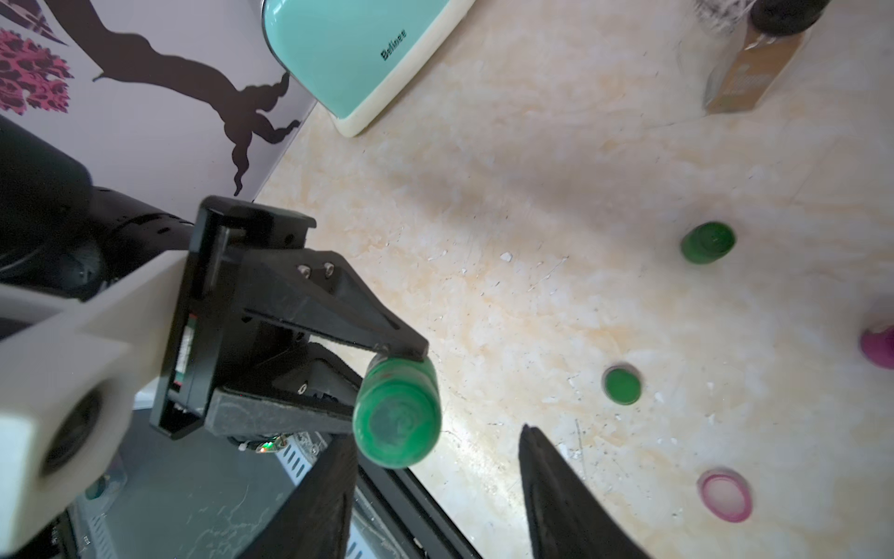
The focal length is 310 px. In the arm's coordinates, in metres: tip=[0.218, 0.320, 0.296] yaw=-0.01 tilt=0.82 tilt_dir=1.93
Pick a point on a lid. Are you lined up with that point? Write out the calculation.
Lid: at (396, 419)
Going straight down, the gripper lands at: (528, 392)
Error right in the picture: about -0.022 m
Error up in the picture: about 0.005 m (measured parallel to the ground, though from here the point appears below the landing spot)
Picture right, in the arm's axes = (cos(yaw), sin(yaw)) = (cos(-0.01), sin(-0.01)) = (1.000, -0.010)
Picture up, in the arm's axes = (-sin(yaw), cos(yaw)) = (0.010, 1.000)
Move = error right * picture right + error up * picture up = -0.022 * (1.000, -0.010) + 0.005 * (0.010, 1.000) = (-0.022, 0.005) m
Goal = tip + move = (0.218, 0.320) + (-0.022, 0.005) = (0.196, 0.325) m
Length of the move = sqrt((-0.022)^2 + 0.005^2) = 0.023 m
Lined up (within 0.02 m)? 0.023 >= 0.02, so no
